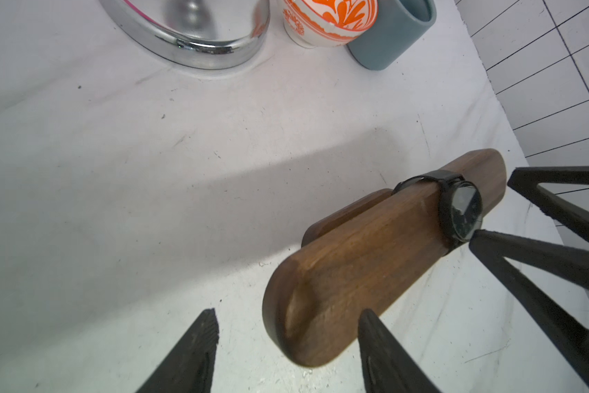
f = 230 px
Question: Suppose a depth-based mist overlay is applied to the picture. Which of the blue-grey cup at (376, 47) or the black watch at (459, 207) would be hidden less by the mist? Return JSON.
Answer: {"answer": "the black watch"}

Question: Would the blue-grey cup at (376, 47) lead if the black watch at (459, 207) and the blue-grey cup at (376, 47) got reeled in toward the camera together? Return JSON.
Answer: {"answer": "no"}

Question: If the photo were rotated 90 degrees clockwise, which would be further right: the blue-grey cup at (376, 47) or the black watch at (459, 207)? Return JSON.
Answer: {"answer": "the blue-grey cup"}

